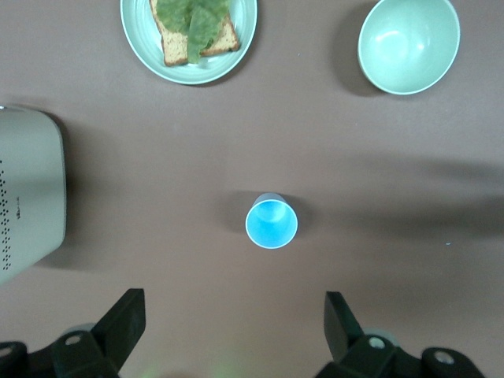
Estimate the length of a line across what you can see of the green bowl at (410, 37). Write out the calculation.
Actual size ≈ 13.5 cm
Opposite edges: (357, 47), (457, 47)
Size in the image = 457 - 357 = 100 px
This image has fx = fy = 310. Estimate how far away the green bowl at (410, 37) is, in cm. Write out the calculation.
Distance from the camera = focal length * actual size / size in the image = 310 * 13.5 / 100 = 41.9 cm
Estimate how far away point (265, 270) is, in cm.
56.6
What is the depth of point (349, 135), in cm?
49.9
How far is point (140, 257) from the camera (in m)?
0.566
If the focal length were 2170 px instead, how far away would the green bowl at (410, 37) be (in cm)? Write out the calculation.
Distance from the camera = focal length * actual size / size in the image = 2170 * 13.5 / 100 = 292.9 cm
